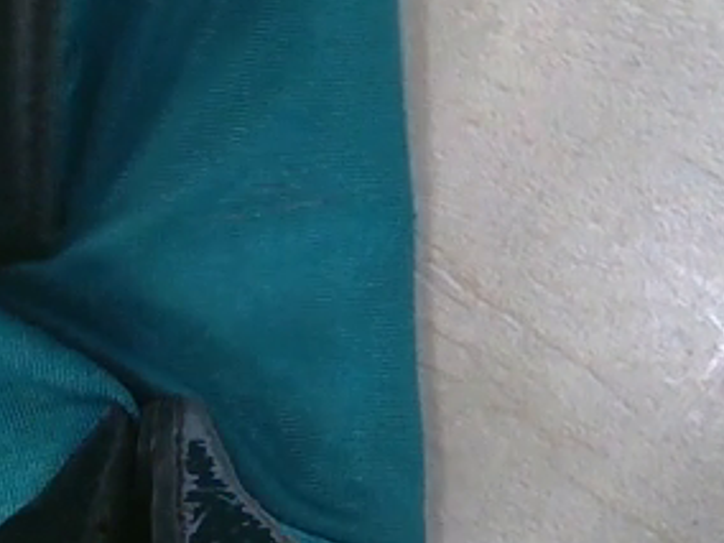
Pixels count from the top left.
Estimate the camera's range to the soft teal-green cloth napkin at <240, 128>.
Approx. 156 millimeters
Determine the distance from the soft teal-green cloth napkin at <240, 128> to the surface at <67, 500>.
Approx. 67 millimeters
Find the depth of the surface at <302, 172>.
Approx. 158 millimeters
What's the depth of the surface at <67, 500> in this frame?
Approx. 107 millimeters
